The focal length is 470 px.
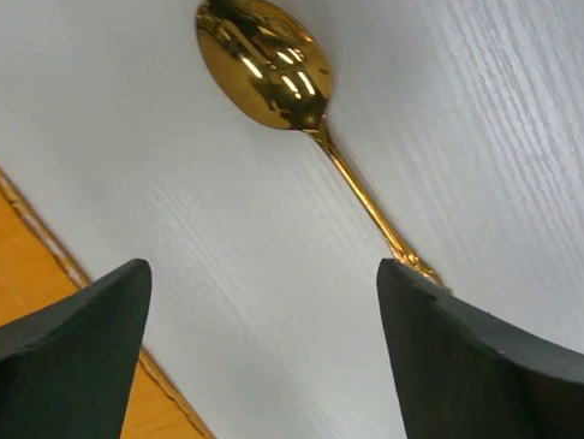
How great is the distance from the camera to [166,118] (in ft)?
0.708

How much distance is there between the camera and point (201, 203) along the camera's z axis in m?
0.233

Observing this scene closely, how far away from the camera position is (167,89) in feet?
0.687

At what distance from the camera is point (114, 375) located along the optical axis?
11.5 cm

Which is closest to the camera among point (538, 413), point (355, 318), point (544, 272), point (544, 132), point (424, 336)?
point (538, 413)

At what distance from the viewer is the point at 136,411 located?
12.17 inches

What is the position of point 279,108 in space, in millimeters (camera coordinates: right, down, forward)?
(-5, -42, 179)

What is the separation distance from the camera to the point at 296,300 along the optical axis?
0.250 metres

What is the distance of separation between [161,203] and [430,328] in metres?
0.168

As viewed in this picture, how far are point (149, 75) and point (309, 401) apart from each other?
201mm

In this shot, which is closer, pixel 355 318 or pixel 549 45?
pixel 549 45

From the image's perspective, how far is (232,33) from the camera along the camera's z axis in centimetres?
16.4

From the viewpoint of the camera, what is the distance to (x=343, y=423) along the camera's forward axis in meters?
0.285

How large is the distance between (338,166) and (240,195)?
5.0 cm

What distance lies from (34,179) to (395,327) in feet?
0.679

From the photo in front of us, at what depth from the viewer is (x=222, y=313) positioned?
262 millimetres

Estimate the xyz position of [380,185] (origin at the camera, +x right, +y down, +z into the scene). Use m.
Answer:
(0.040, -0.015, 0.214)

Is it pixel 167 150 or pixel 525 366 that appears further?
pixel 167 150

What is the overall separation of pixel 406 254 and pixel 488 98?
7.8 centimetres

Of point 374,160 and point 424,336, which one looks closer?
point 424,336

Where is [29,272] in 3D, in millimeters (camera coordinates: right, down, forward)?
(-155, 31, 271)

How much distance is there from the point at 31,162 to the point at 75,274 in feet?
0.221

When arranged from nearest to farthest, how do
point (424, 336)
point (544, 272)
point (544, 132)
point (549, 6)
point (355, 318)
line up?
point (424, 336), point (549, 6), point (544, 132), point (544, 272), point (355, 318)
